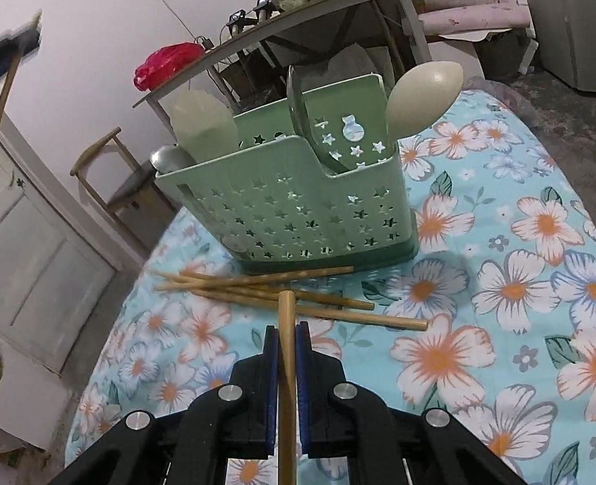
What's the camera depth reading for the spot at pixel (196,117) in centimeters? Say it as you would aloud. Answer: twenty-two centimetres
Need depth of the spot at pixel (36,214) from the camera. Measure in centimeters. Say it as you would aloud. Answer: one hundred twenty-three centimetres
Depth to the spot at pixel (358,329), please. Measure in centimeters. Say it as you would aloud. Answer: twenty-one centimetres
What's the depth to the spot at pixel (102,453) in centimeters? Say it as you would aloud. Answer: four centimetres
Tell me the distance between the camera and the spot at pixel (461,313). Measure in centimeters. Say it as you would aloud. Answer: eighteen centimetres
